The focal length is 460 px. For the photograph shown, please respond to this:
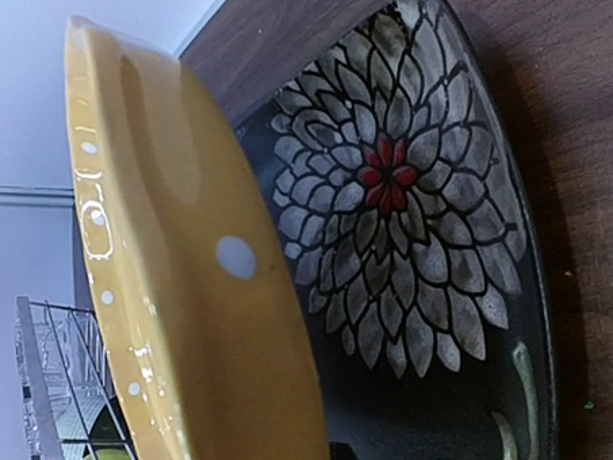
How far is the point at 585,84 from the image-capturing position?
0.369 feet

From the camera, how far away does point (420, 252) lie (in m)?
0.15

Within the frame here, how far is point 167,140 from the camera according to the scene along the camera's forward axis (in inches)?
2.50

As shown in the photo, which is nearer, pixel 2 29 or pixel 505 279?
pixel 505 279

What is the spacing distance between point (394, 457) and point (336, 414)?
36 mm

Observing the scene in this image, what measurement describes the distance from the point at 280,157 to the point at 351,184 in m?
0.05

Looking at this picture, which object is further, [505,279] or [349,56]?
[349,56]

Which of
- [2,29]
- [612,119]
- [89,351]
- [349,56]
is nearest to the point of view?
[612,119]

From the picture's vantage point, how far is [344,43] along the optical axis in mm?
156

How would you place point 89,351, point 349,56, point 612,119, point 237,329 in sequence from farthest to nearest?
1. point 89,351
2. point 349,56
3. point 612,119
4. point 237,329

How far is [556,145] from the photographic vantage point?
0.12 metres

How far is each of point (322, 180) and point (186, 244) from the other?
0.14 metres

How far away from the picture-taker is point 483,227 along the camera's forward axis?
0.13 m

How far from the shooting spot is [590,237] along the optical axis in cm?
11.3

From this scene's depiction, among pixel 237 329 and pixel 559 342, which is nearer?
pixel 237 329

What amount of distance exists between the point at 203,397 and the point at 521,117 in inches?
4.90

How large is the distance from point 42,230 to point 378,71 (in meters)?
0.81

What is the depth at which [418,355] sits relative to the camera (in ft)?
0.49

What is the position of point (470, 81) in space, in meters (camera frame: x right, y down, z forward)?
(0.045, -0.040, 0.116)

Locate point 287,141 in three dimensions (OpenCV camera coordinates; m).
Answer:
(-0.008, -0.040, 0.204)

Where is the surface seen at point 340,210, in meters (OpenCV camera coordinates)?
(0.014, -0.008, 0.184)

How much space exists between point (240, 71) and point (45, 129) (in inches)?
15.35

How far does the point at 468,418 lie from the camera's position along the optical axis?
0.425ft
